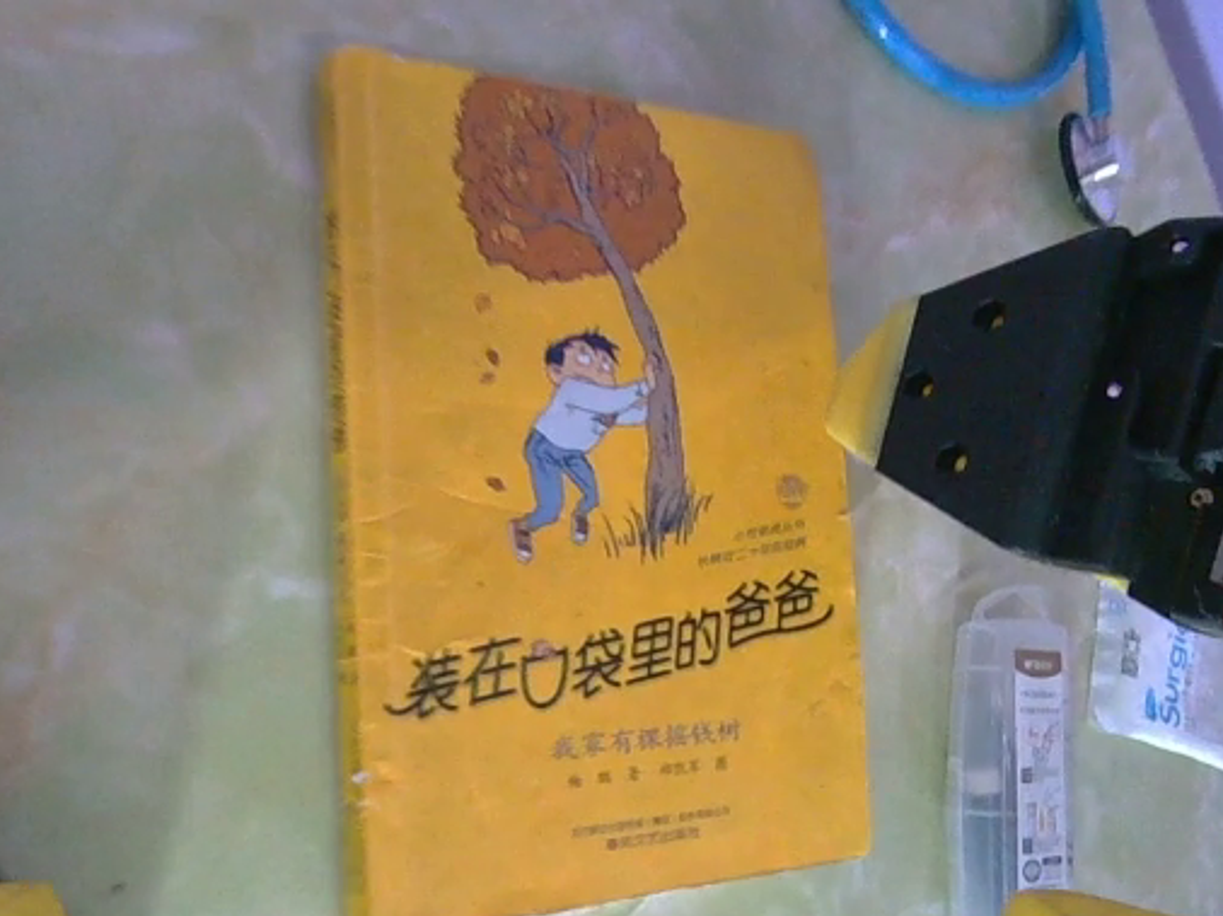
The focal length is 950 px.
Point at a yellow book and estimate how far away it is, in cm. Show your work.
Location: (600, 653)
Edges: (581, 92), (609, 898)
Size in pixels = √((609 − 581)² + (898 − 92)²) = 806 px
Real size ≈ 20.9 cm
Distance = focal length × real size ÷ size in pixels = 950 × 20.9 ÷ 806 = 24.6 cm
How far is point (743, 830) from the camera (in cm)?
25.2
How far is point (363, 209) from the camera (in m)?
0.224
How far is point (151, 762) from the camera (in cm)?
20.5
